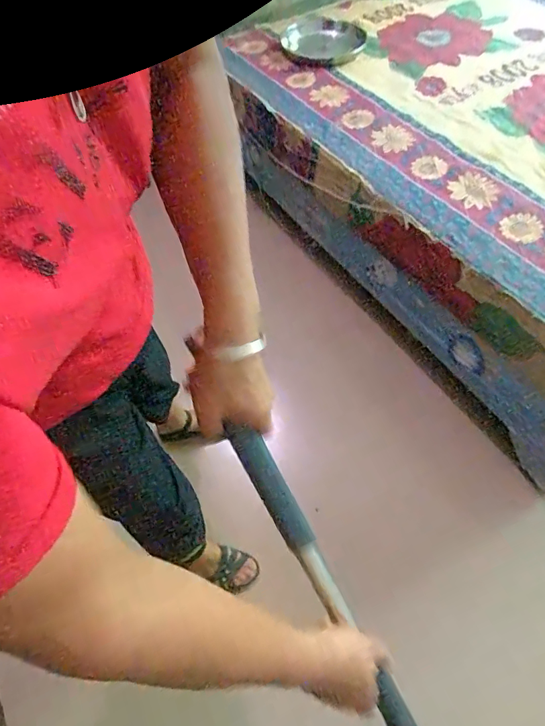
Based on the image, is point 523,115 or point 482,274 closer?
point 482,274

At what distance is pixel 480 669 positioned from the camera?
1256 millimetres

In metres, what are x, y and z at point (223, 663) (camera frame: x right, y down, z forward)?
(-0.034, 0.212, 0.318)

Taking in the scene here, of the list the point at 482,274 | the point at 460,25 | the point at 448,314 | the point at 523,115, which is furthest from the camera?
the point at 460,25

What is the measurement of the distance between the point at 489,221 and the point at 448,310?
0.694 feet

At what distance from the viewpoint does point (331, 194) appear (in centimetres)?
122.3

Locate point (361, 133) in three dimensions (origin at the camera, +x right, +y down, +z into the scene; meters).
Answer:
(0.240, -0.618, 1.215)

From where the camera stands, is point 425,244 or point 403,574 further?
point 403,574

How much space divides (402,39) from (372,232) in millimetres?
804

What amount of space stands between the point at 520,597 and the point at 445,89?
4.875 feet

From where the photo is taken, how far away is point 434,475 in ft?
5.30

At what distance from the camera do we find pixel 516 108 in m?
1.21

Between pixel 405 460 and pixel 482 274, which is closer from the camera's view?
pixel 482 274

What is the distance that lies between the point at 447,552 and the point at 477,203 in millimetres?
1096

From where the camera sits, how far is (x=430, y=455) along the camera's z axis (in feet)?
5.41

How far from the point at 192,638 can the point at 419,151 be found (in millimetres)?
1188

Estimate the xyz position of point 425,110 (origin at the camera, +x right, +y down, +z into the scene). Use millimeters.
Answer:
(420, -692, 1233)

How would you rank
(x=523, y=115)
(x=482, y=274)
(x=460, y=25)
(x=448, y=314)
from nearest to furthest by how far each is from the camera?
(x=482, y=274) → (x=448, y=314) → (x=523, y=115) → (x=460, y=25)

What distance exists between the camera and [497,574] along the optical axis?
139.3 cm

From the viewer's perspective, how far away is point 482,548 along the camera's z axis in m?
1.44

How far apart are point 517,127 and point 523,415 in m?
0.72

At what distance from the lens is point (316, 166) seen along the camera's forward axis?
4.038ft

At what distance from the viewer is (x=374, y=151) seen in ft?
3.80
